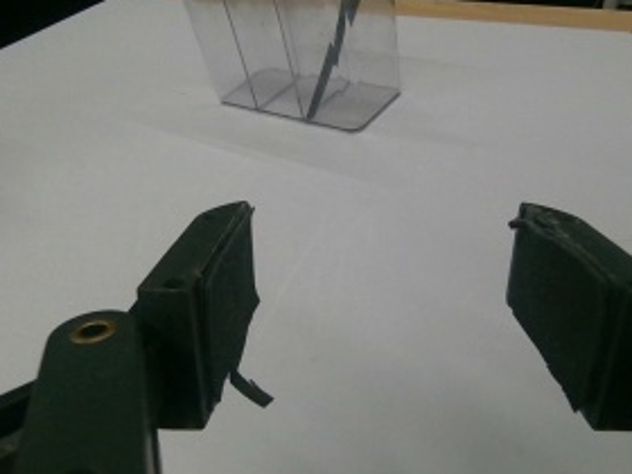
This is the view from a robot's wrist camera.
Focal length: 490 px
* **depth at the point at (459,301) (cm):** 19.6
* **depth at the point at (1,123) (cm):** 41.4
* **depth at the point at (470,466) (cm):** 15.1
* **depth at the point at (515,213) (cm):** 22.5
* **depth at the point at (585,256) (cm):** 7.6
* **depth at the point at (527,242) (cm):** 9.1
* **direct distance the point at (459,301)–the point at (515,213) (cm):** 6.0
* **the point at (314,420) z-depth (cm):** 17.2
